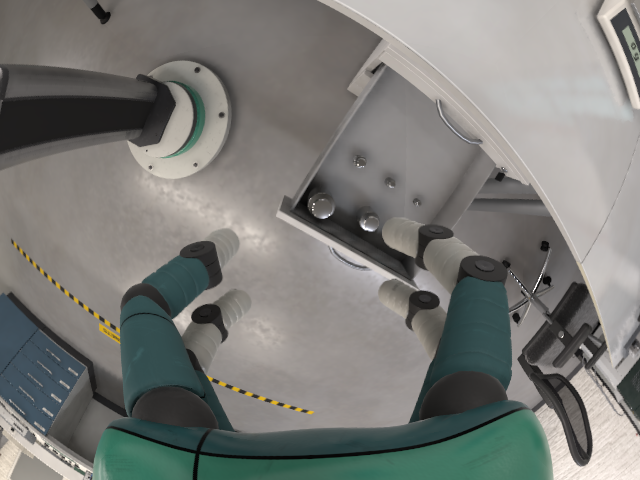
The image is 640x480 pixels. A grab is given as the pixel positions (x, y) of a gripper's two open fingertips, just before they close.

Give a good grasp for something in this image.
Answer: [[356, 226], [379, 211]]

